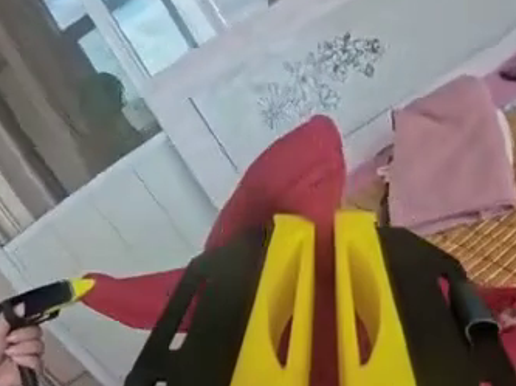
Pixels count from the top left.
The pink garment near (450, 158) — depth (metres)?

0.799m.

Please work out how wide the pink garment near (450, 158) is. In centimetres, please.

23.8cm.

